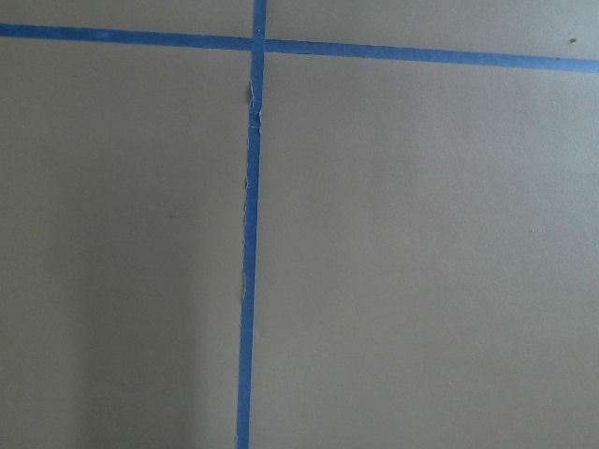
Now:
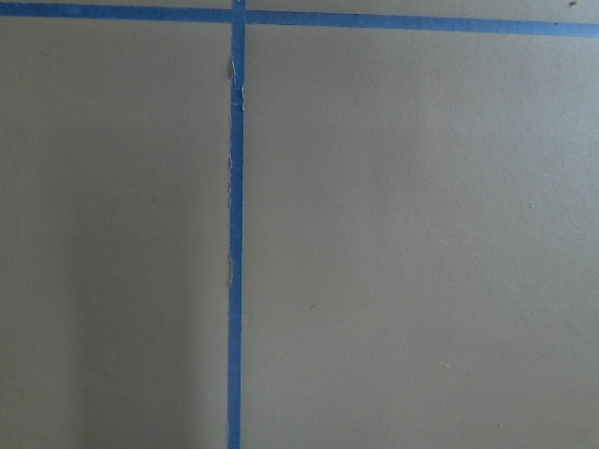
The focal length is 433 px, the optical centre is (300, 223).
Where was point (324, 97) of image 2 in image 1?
[337, 123]
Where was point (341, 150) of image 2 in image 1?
[352, 173]
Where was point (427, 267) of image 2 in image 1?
[432, 287]
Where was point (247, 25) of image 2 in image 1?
[266, 53]
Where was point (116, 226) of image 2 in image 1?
[135, 241]
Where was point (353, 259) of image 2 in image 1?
[361, 278]
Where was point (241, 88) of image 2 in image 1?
[258, 112]
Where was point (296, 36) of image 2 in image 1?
[312, 64]
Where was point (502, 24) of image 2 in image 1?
[506, 58]
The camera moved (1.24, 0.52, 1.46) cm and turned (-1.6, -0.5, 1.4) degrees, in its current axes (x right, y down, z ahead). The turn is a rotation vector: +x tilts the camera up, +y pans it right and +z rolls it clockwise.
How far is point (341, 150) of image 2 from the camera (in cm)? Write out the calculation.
In image 1: (352, 173)
Lens distortion: small
Without the rotation = (352, 173) rotated by (1.6, 0.5, -1.4) degrees = (355, 159)
Shift in x = 355 - 341 = 14 px
Pixels from centre = 355 - 300 = 55 px
Depth = (focal length · move right - pixels from centre · move ahead) / shift = (433 · 1.24 - 55 · 1.46) / 14 = (536.92 - 80.3) / 14 = 456.62 / 14 = 32.6 cm
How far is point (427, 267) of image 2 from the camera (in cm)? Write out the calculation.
In image 1: (432, 287)
Lens distortion: small
Without the rotation = (432, 287) rotated by (1.6, 0.5, -1.4) degrees = (437, 272)
Shift in x = 437 - 427 = 10 px
Pixels from centre = 437 - 300 = 137 px
Depth = (focal length · move right - pixels from centre · move ahead) / shift = (433 · 1.24 - 137 · 1.46) / 10 = (536.92 - 200.02) / 10 = 336.9 / 10 = 33.7 cm
